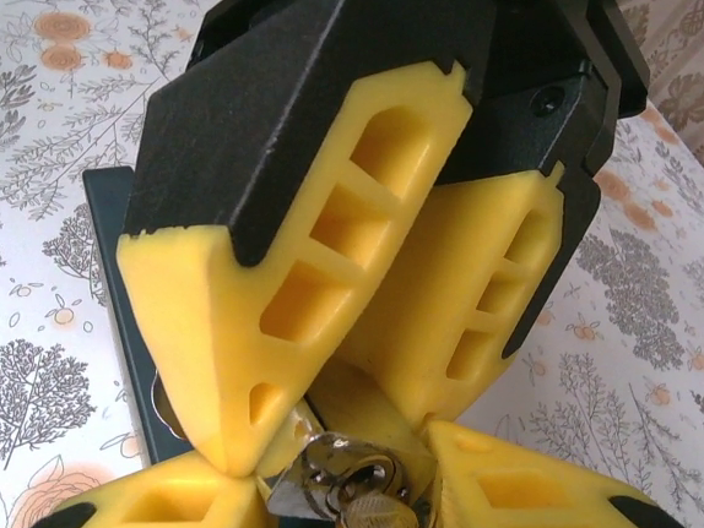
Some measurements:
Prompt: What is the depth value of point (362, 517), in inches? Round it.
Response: About 3 in from the camera.

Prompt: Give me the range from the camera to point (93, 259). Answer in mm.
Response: That's 269 mm.

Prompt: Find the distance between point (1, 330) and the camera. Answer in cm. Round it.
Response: Roughly 23 cm from the viewpoint.

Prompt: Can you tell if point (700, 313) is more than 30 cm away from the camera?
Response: yep

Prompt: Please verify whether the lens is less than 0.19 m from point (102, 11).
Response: nope

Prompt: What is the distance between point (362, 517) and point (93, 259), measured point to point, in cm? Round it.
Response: My estimate is 25 cm.

